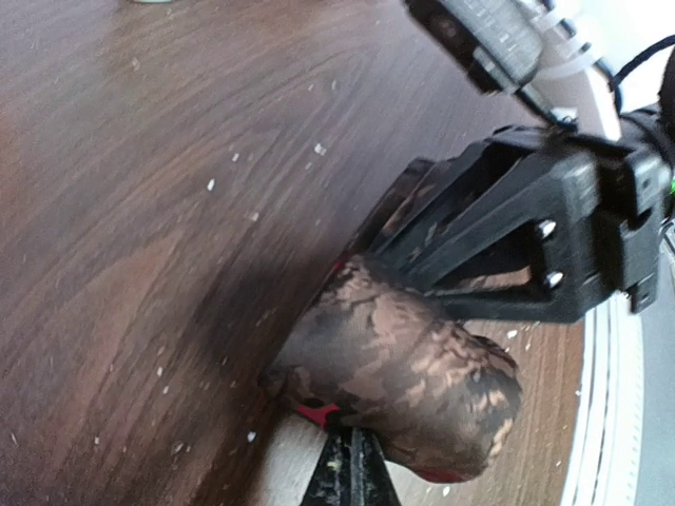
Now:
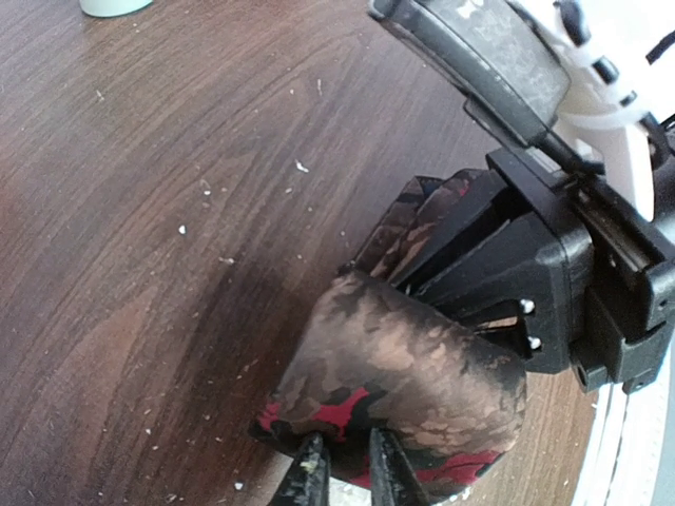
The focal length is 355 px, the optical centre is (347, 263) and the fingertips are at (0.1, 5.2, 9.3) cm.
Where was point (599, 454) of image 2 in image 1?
[585, 444]
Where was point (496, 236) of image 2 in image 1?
[508, 174]
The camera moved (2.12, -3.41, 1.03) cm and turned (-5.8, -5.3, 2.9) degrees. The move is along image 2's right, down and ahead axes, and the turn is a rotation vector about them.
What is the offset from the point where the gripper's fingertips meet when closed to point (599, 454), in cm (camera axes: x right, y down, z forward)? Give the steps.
Match in image 1: (585, 444)
Lens distortion: too large to triangulate
Depth by eye ≈ 18.0 cm
Right of the camera ≈ 17.6 cm
Down from the camera ≈ 13.4 cm
From the fingertips = (right, down, depth) - fingertips = (17.6, 13.4, 18.0) - (0.1, 5.2, 9.3) = (17.5, 8.2, 8.7) cm
Is that point where the fingertips would close? no
